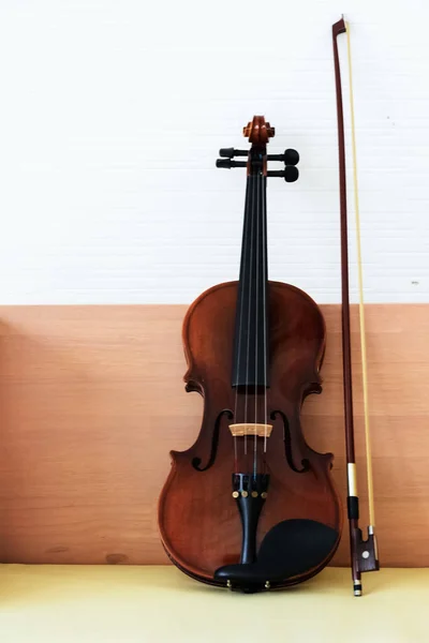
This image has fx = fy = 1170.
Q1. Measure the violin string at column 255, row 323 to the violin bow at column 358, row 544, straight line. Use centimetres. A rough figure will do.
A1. About 31 centimetres

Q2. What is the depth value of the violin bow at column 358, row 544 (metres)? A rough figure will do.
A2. About 1.43 metres

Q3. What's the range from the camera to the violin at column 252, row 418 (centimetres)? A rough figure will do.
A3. About 146 centimetres

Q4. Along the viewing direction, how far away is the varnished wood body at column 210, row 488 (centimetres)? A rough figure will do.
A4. About 143 centimetres

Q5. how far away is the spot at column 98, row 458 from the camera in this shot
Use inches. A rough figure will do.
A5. About 64 inches

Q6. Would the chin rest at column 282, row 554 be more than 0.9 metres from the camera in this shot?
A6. Yes

